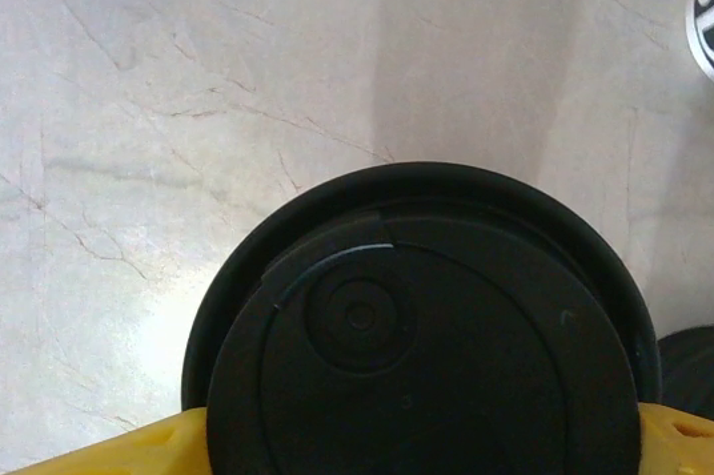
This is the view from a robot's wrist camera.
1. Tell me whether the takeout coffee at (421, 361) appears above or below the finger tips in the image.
above
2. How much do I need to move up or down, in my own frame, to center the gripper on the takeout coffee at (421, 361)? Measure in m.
0.019 m up
